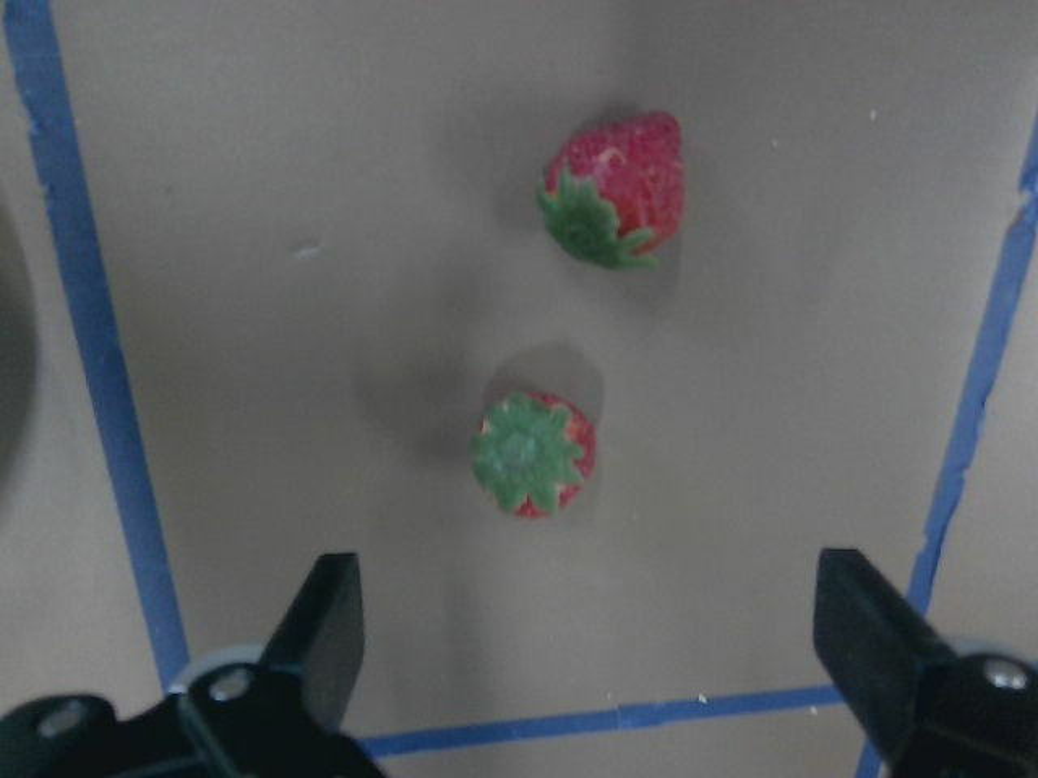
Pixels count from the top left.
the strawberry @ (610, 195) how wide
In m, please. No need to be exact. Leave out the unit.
0.03
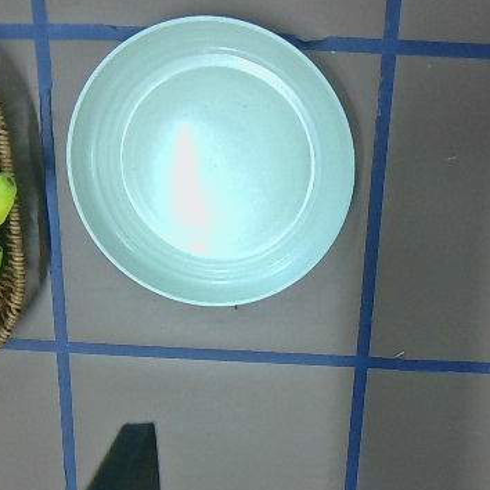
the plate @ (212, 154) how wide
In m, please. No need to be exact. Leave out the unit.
0.20
